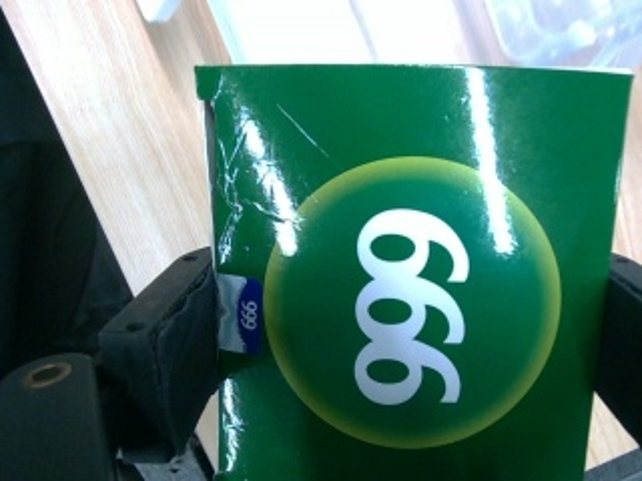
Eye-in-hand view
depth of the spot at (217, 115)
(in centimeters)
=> 7.6
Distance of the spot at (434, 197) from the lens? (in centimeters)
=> 7.3
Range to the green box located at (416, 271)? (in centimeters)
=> 7.5
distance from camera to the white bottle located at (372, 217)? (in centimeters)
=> Not in the image
